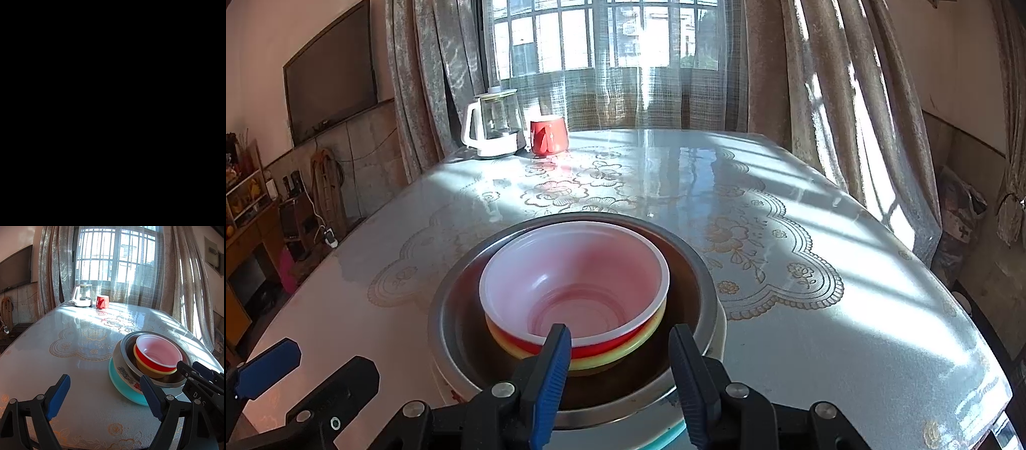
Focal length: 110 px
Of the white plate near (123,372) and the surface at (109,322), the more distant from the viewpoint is the surface at (109,322).
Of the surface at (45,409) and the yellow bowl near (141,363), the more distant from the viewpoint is the yellow bowl near (141,363).
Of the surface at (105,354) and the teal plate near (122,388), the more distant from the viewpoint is the surface at (105,354).
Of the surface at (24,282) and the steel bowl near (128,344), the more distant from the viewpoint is the surface at (24,282).
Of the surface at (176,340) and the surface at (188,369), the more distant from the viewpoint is the surface at (176,340).
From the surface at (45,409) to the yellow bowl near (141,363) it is eighteen centimetres.
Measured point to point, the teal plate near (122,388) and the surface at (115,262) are one hundred thirty-two centimetres apart.
